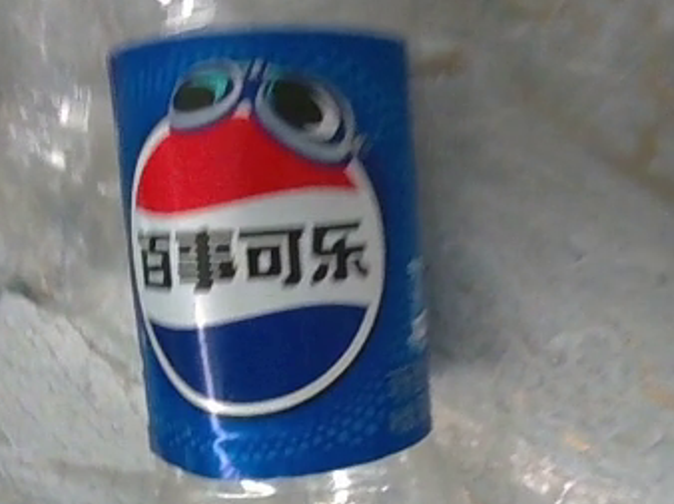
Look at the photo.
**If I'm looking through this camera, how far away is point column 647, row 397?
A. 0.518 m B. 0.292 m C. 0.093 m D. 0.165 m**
D. 0.165 m

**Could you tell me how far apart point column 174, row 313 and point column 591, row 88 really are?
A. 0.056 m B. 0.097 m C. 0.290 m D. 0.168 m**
B. 0.097 m

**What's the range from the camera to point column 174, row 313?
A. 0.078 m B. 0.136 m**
B. 0.136 m

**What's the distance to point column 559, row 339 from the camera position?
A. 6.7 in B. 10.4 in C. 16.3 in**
A. 6.7 in

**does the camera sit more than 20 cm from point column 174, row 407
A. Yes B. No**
B. No

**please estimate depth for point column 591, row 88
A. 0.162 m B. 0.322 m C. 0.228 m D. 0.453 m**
A. 0.162 m

